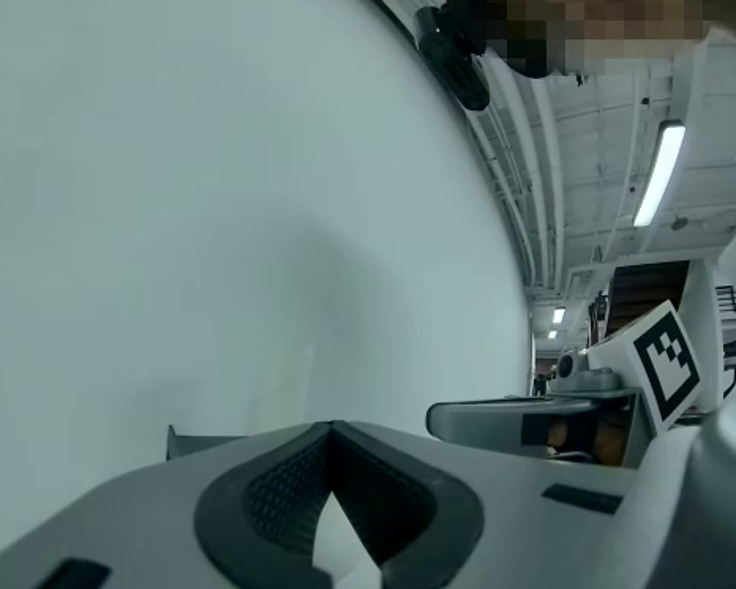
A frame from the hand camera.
The camera is separated from the surface at x=296, y=315 by 25.9cm.
The camera is separated from the surface at x=191, y=105 by 17.3cm.
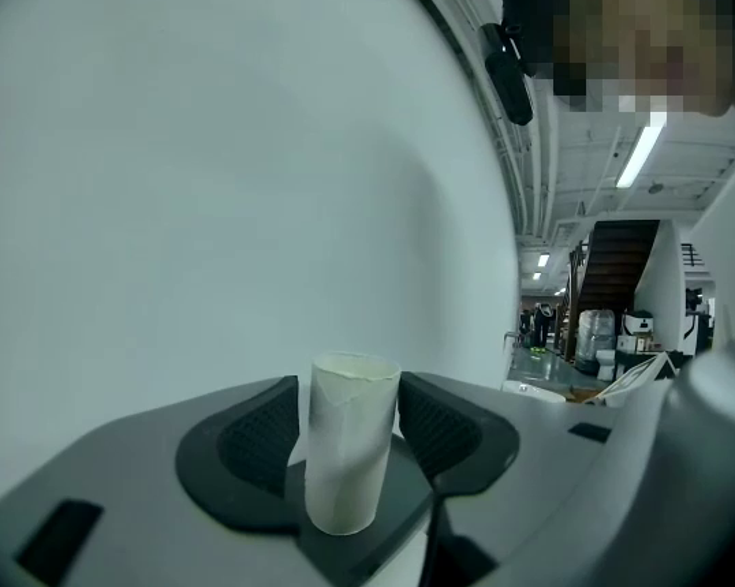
The camera is separated from the surface at x=410, y=262 by 25.6cm.
The camera is separated from the surface at x=530, y=213 by 229.4cm.
